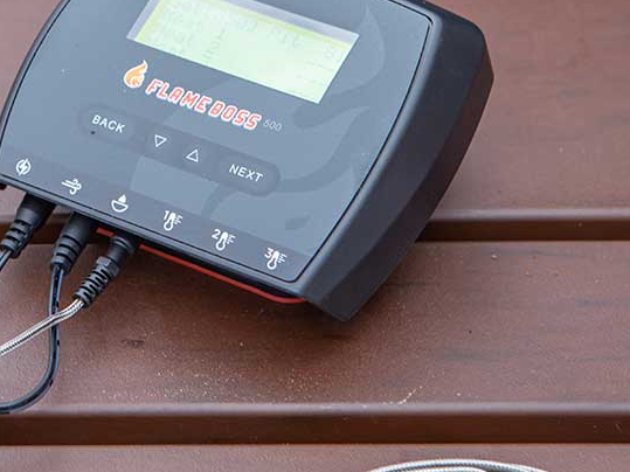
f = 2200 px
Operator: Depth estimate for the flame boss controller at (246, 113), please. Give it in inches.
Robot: Approximately 25.8 in
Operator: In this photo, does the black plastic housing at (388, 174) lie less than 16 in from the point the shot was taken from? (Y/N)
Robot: N
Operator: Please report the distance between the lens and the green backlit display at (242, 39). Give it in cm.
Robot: Approximately 67.3 cm
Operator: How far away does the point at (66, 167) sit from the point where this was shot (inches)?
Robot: Approximately 25.7 in
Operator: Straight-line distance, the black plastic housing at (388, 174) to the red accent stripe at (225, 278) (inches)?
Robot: Approximately 2.2 in
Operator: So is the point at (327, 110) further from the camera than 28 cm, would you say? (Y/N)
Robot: Y
